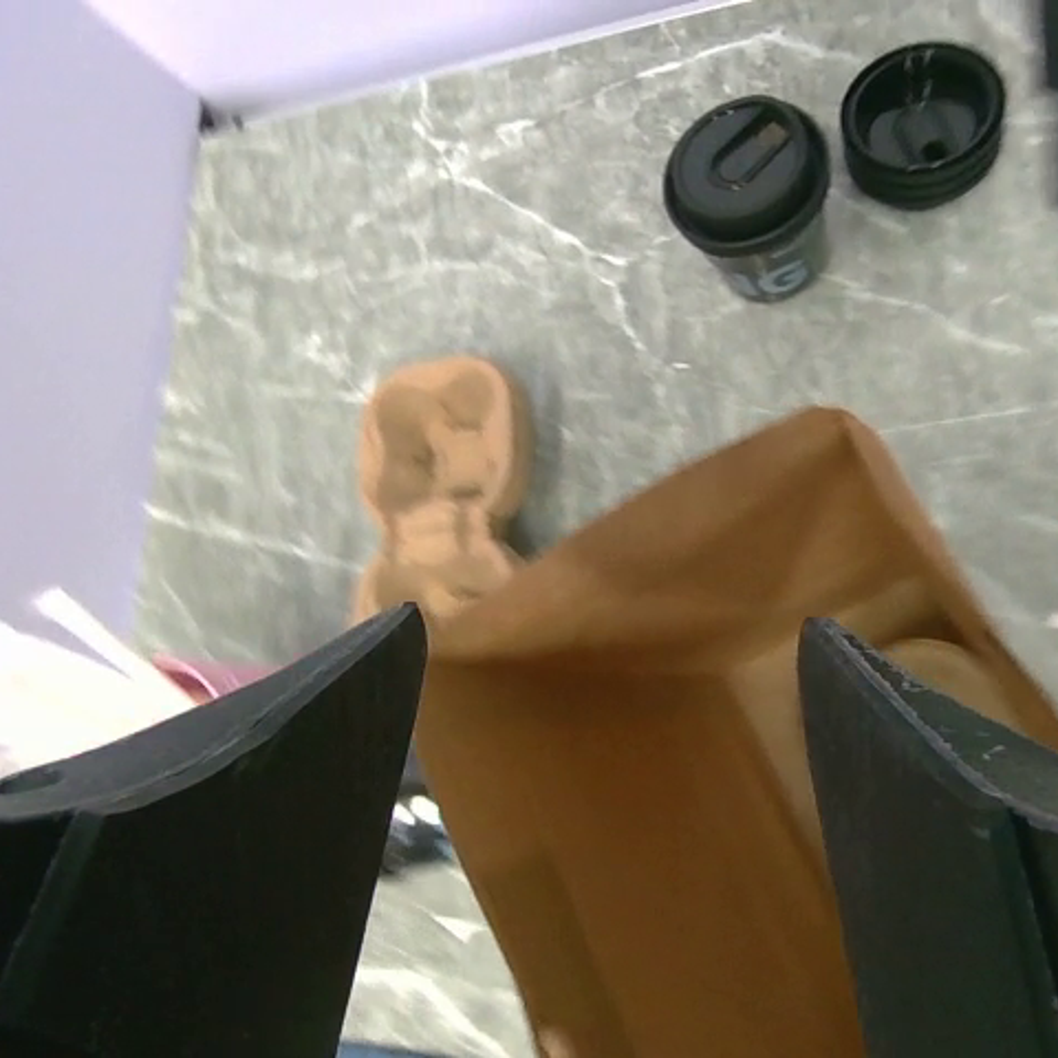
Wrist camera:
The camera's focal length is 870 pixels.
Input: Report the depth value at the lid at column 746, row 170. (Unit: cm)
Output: 44 centimeters
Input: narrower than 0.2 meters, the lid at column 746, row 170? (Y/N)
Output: Y
